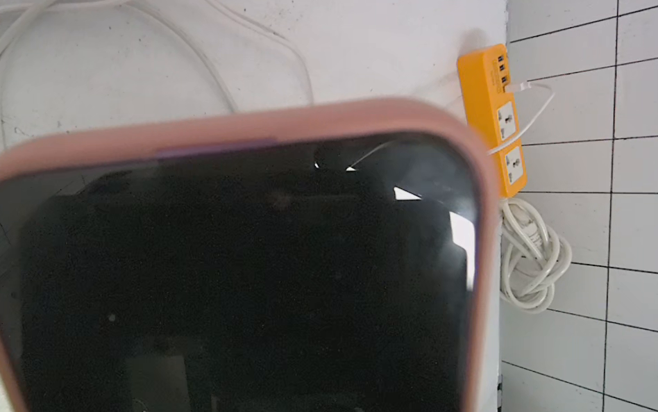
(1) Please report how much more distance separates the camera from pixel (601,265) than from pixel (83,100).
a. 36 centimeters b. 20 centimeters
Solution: a.
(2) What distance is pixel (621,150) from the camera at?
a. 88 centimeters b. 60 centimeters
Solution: b.
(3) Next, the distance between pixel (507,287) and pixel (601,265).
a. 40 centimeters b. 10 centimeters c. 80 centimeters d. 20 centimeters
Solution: b.
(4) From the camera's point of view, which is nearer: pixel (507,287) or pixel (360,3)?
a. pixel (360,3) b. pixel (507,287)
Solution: a.
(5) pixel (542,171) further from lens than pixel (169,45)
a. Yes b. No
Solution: a.
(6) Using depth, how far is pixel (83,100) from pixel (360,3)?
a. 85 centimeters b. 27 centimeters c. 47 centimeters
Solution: b.
